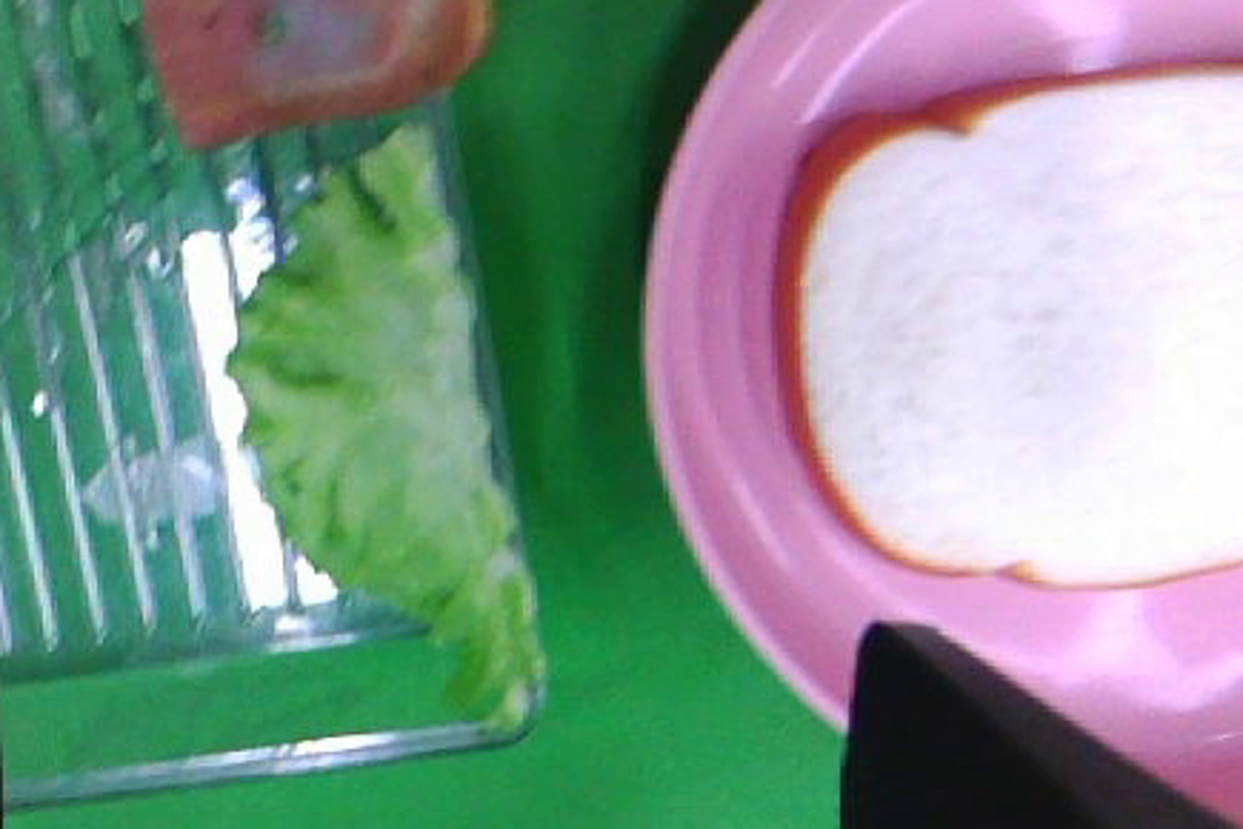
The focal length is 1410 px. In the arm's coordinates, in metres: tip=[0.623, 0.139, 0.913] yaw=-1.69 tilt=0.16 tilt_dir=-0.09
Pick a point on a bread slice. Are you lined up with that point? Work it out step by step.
Bread slice: pixel (1061, 293)
Spot straight below the gripper: (406, 343)
Error right in the picture ≈ 0.124 m
Error up in the picture ≈ 0.016 m
Picture right, in the arm's axes = (cos(yaw), sin(yaw)) = (cos(-1.69), sin(-1.69)) = (-0.119, -0.993)
Picture up, in the arm's axes = (-sin(yaw), cos(yaw)) = (0.993, -0.119)
Move = error right · picture right + error up · picture up = 0.124 · (-0.119, -0.993) + 0.016 · (0.993, -0.119) = (0.001, -0.125) m
Goal = tip + move = (0.623, 0.139) + (0.001, -0.125) = (0.624, 0.014) m
Distance to move = √(0.001² + (-0.125)²) = 0.125 m
Lined up (within 0.02 m)? 0.125 ≥ 0.02, so no
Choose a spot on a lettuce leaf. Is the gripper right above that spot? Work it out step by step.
Lettuce leaf: pixel (370, 430)
Spot straight below the gripper: (406, 343)
Error right in the picture ≈ -0.007 m
Error up in the picture ≈ -0.019 m
Picture right, in the arm's axes = (cos(yaw), sin(yaw)) = (cos(-1.69), sin(-1.69)) = (-0.119, -0.993)
Picture up, in the arm's axes = (-sin(yaw), cos(yaw)) = (0.993, -0.119)
Move = error right · picture right + error up · picture up = -0.007 · (-0.119, -0.993) + (-0.019) · (0.993, -0.119) = (-0.018, 0.009) m
Goal = tip + move = (0.623, 0.139) + (-0.018, 0.009) = (0.605, 0.148) m
Distance to move = √((-0.018)² + 0.009²) = 0.02012 m
Lined up (within 0.02 m)? 0.02012 ≥ 0.02, so no
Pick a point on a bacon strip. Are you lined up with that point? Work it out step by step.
Bacon strip: pixel (338, 10)
Spot straight below the gripper: (406, 343)
Error right in the picture ≈ -0.014 m
Error up in the picture ≈ 0.067 m
Picture right, in the arm's axes = (cos(yaw), sin(yaw)) = (cos(-1.69), sin(-1.69)) = (-0.119, -0.993)
Picture up, in the arm's axes = (-sin(yaw), cos(yaw)) = (0.993, -0.119)
Move = error right · picture right + error up · picture up = -0.014 · (-0.119, -0.993) + 0.067 · (0.993, -0.119) = (0.068, 0.006) m
Goal = tip + move = (0.623, 0.139) + (0.068, 0.006) = (0.691, 0.145) m
Distance to move = √(0.068² + 0.006²) = 0.068 m
Lined up (within 0.02 m)? 0.068 ≥ 0.02, so no
